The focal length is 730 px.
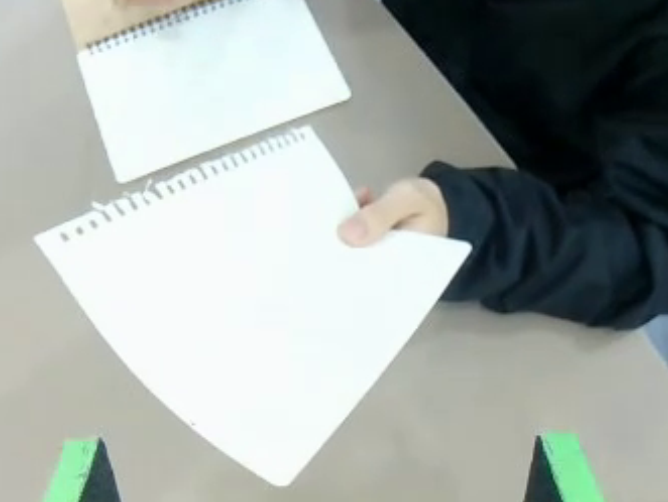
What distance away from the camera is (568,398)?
21.36 inches

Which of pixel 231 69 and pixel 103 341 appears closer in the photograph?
pixel 103 341

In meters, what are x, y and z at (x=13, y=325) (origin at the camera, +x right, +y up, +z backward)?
(-0.260, -0.058, -0.553)

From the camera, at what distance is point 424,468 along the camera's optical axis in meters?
0.524

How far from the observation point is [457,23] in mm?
645

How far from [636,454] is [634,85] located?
0.286 m

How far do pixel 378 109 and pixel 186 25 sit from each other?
193 millimetres

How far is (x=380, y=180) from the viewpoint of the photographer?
0.597m

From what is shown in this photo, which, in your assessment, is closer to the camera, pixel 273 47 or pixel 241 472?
pixel 241 472

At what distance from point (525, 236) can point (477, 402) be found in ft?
0.450

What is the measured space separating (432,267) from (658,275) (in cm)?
20.1

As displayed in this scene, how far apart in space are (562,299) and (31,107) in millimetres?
478

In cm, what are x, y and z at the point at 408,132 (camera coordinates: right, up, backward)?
(6.2, 10.1, -61.2)

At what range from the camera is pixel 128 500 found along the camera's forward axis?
51.3 centimetres

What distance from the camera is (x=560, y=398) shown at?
542mm

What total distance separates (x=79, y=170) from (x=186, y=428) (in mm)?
235

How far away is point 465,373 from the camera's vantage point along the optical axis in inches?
21.57

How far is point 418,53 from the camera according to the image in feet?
2.089

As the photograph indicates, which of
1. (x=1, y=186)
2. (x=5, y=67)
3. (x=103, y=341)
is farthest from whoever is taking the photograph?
(x=5, y=67)

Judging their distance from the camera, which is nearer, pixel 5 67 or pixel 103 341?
pixel 103 341

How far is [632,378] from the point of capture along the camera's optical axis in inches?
21.58

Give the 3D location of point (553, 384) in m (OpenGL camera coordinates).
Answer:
(0.170, -0.103, -0.546)

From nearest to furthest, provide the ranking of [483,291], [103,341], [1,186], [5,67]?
1. [483,291]
2. [103,341]
3. [1,186]
4. [5,67]
